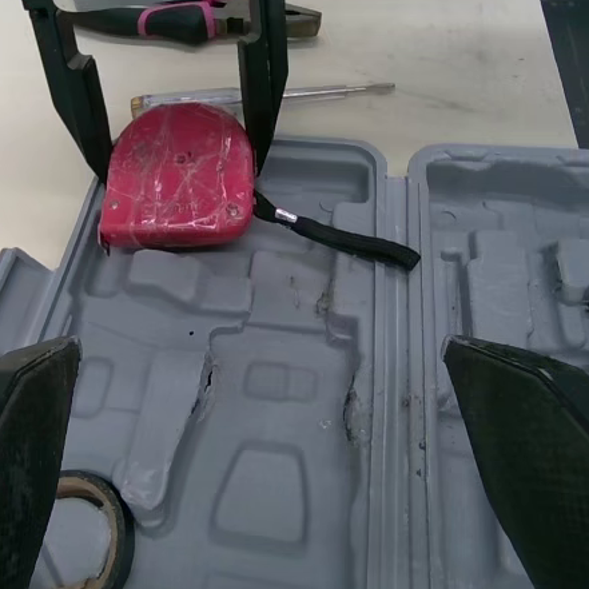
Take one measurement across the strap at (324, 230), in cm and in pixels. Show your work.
Actual span ≈ 6.4 cm
Endpoints: (256, 205), (416, 264)
Span in the image = sqrt((416 - 256)^2 + (264 - 205)^2) = 171 px
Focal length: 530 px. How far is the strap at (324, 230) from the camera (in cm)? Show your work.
Depth = focal length * actual span / span in the image = 530 * 6.4 / 171 = 19.8 cm
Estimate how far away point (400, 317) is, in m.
0.175
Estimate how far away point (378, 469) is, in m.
0.151
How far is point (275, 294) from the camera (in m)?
0.200
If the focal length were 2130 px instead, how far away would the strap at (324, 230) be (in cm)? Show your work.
Depth = focal length * actual span / span in the image = 2130 * 6.4 / 171 = 79.7 cm
